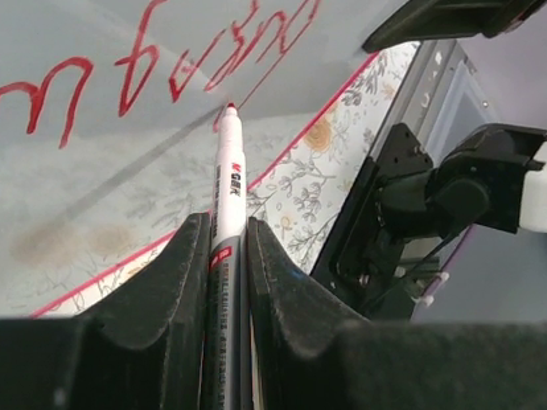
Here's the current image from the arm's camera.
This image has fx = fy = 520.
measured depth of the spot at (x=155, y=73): 5.2 in
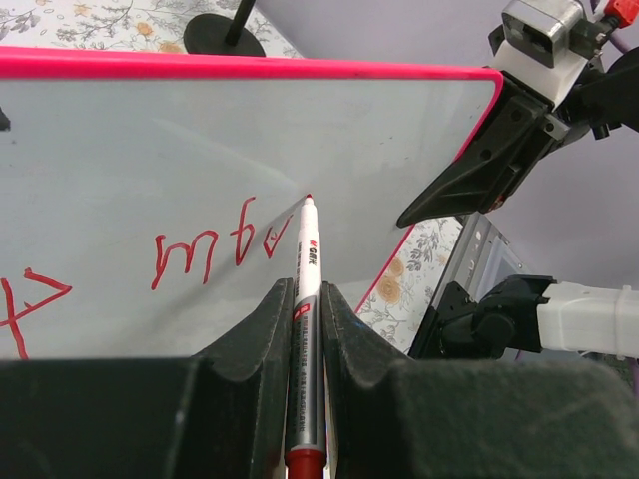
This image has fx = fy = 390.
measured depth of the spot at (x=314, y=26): 25.5 in
